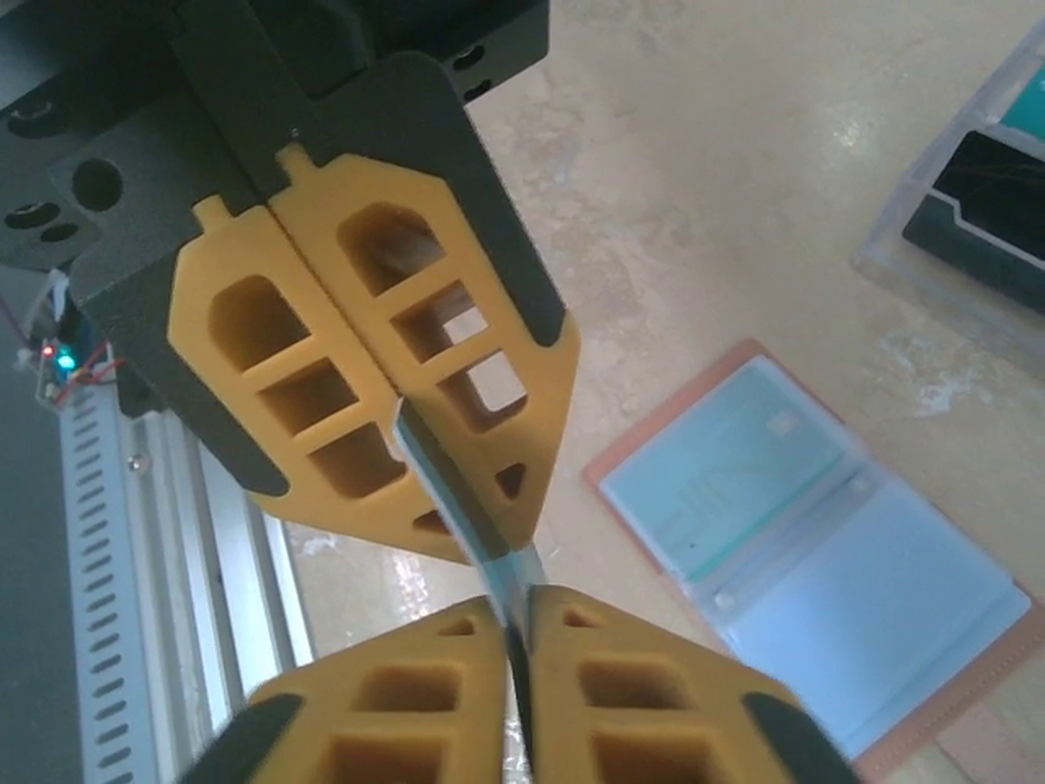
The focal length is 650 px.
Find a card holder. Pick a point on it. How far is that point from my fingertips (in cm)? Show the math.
Where the fingertips would meet: at (523, 620), depth ≈ 9.4 cm
Card holder: at (833, 579), depth ≈ 25.2 cm
Forward = object depth - fingertip depth = 25.2 - 9.4 = 15.8 cm
Right of the fingertips ≈ 12.4 cm
Down from the fingertips ≈ 4.2 cm
Total distance = √(forward² + right² + down²) = √(15.8² + 12.4² + 4.2²) = 20.5 cm
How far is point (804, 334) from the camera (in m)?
0.30
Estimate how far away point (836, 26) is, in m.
0.36
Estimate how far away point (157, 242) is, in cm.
7.6
